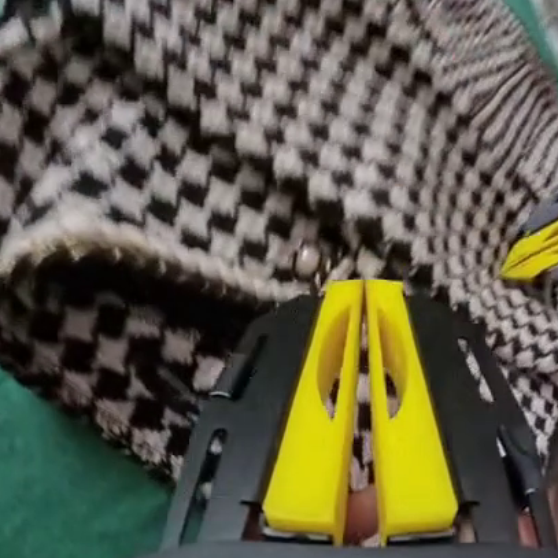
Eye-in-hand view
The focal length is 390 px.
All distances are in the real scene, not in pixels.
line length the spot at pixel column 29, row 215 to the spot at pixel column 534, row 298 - 438mm
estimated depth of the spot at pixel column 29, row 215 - 173mm
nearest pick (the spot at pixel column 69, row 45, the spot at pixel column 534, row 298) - The spot at pixel column 69, row 45
